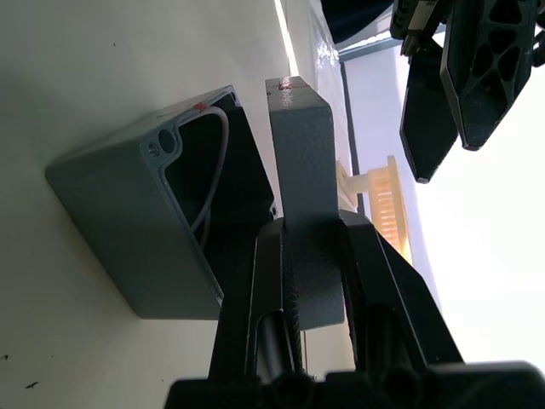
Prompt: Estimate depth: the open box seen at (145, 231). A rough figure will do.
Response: Approximately 11cm

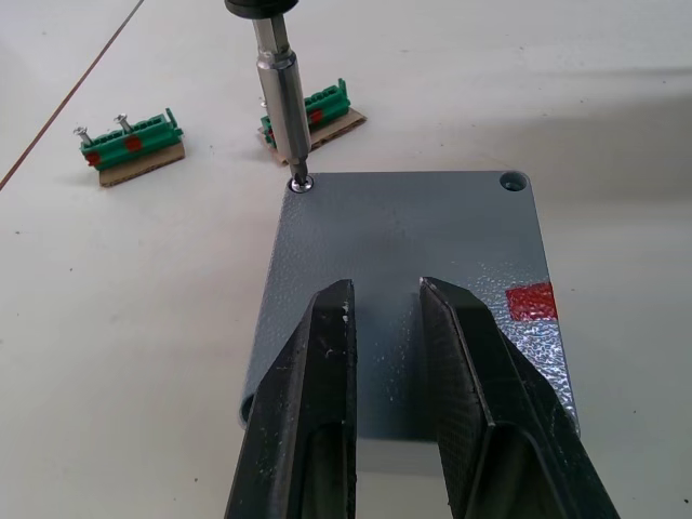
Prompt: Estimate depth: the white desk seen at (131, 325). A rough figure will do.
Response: Approximately 17cm

